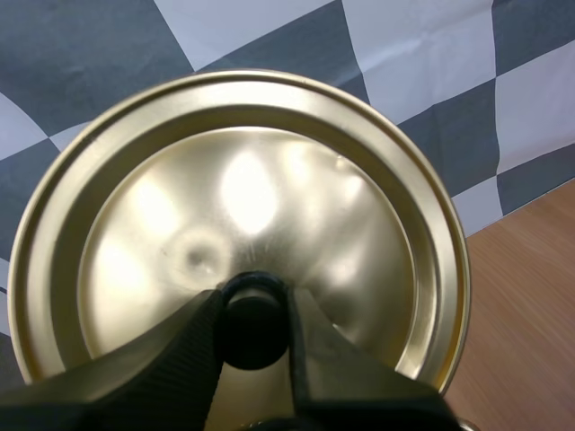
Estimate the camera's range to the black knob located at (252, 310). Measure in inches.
4.5 in.

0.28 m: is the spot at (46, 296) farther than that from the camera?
No.

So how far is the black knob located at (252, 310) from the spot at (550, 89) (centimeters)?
50.9 cm.

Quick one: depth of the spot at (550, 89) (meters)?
0.440 m.

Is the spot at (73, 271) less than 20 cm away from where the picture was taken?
Yes.

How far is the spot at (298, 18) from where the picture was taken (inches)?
13.1 in.

